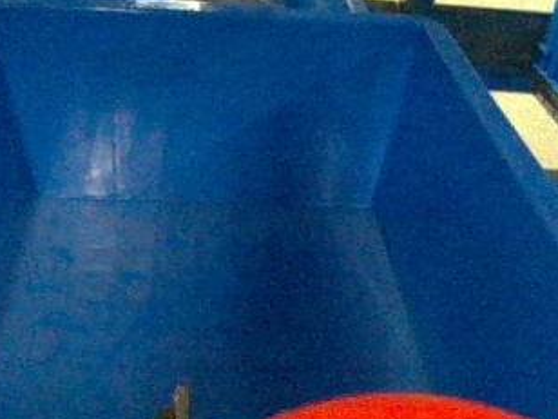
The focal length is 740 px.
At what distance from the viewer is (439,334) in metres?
0.49

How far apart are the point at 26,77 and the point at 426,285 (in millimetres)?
338

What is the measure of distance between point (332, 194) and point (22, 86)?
0.27 meters

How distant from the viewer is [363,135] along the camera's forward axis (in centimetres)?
61.0

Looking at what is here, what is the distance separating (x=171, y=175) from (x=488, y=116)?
0.893 feet

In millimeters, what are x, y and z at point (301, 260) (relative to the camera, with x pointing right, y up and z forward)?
(17, -41, 586)

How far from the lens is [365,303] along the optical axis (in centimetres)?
55.2

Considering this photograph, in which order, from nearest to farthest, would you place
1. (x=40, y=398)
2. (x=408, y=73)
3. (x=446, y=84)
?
(x=40, y=398)
(x=446, y=84)
(x=408, y=73)

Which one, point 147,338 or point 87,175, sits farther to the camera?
point 87,175

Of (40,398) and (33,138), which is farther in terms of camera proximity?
(33,138)

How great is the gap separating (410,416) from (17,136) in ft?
1.77

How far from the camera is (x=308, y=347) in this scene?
20.18 inches

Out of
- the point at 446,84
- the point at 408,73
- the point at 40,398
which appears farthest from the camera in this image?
the point at 408,73

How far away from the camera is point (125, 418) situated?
1.455 feet

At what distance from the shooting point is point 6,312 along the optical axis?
502 mm

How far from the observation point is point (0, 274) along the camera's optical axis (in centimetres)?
52.2

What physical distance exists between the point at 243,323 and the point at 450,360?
14.7 centimetres

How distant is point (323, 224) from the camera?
624 mm

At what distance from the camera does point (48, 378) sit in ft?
1.51

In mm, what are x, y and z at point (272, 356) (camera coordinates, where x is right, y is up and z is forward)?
(-5, -102, 501)

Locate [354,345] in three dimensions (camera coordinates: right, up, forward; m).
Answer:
(0.053, -0.097, 0.517)

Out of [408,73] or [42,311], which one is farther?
[408,73]

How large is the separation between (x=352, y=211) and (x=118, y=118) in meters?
0.21
